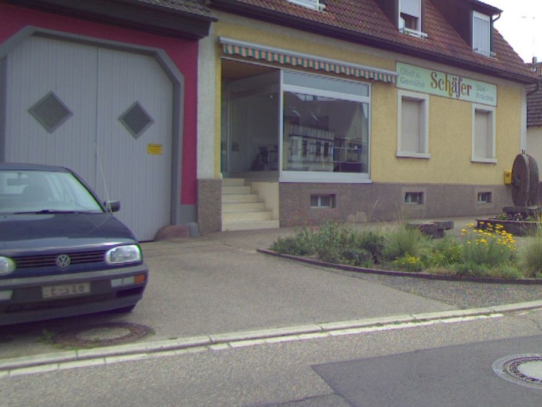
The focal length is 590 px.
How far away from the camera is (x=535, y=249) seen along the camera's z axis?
795 cm

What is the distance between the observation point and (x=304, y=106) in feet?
64.2

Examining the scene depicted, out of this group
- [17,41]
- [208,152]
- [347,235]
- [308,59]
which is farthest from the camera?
[308,59]

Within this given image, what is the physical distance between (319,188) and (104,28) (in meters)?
5.88

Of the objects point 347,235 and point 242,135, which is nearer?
point 347,235

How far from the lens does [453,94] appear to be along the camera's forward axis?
1768cm

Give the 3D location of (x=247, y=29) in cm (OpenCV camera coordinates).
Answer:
(-51, -377, 1355)

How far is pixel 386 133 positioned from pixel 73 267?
1195 cm

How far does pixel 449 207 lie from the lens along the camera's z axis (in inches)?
695

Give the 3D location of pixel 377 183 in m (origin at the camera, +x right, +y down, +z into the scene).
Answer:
(2.88, -0.51, 15.85)

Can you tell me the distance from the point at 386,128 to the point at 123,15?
7.50 meters

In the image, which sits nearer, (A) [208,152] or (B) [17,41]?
(B) [17,41]

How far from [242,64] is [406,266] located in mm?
7361

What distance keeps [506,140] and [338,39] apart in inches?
319

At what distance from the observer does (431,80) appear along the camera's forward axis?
55.9 ft

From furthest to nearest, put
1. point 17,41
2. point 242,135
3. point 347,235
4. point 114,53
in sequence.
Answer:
point 242,135
point 114,53
point 17,41
point 347,235

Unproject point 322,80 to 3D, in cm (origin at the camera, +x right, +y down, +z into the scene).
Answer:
(140, -322, 1614)

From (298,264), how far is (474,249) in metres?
2.55

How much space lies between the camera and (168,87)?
12884 millimetres

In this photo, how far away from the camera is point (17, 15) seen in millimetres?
10994

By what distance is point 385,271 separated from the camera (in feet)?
26.8

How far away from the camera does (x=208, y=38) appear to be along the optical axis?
511 inches

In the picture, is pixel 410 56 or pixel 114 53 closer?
pixel 114 53
